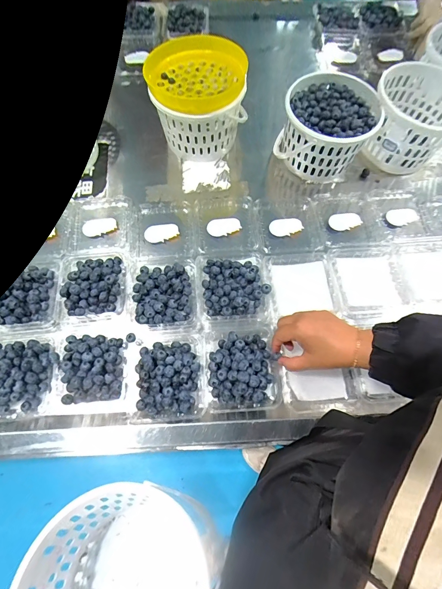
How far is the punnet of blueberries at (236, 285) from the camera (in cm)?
52.8
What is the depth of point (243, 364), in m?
0.462
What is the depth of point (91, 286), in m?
0.508
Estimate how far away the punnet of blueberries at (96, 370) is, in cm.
48.2
